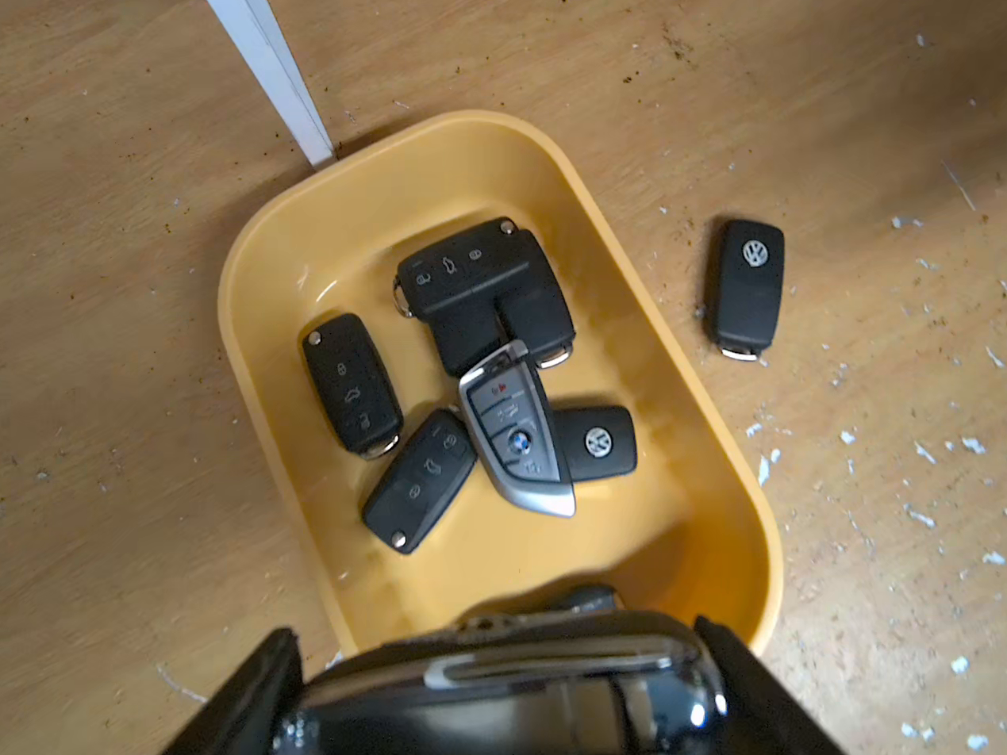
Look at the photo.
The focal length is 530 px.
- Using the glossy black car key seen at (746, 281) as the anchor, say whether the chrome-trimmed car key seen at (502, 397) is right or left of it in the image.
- Left
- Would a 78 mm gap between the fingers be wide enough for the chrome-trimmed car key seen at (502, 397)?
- Yes
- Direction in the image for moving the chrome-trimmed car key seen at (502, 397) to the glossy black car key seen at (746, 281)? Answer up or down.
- Up
